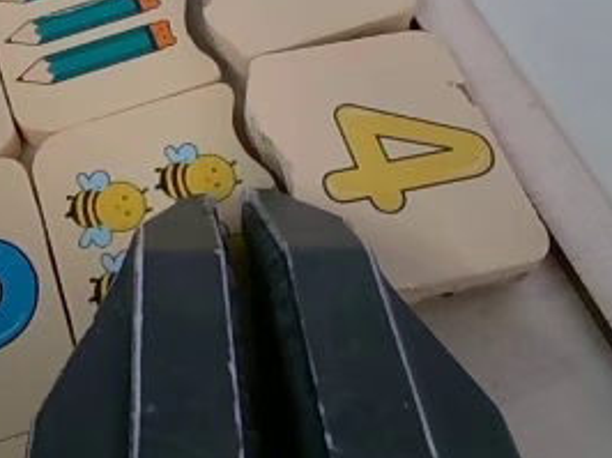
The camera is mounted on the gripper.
What's the depth of the spot at pixel <376, 208> in this frame? Reply in plain English.
Answer:
Depth: 0.107 meters.
What's the z-distance of the spot at pixel <343, 153> from the camera? Reply in plain English.
Answer:
Its depth is about 0.110 meters.
what is distance of the spot at pixel <129, 410> to the camera
Reply in plain English.
Answer:
0.066 meters from the camera.
For the spot at pixel <215, 369> and the spot at pixel <189, 134>, whose distance to the camera is larger? Reply in plain English.
Answer:
That's the spot at pixel <189, 134>.
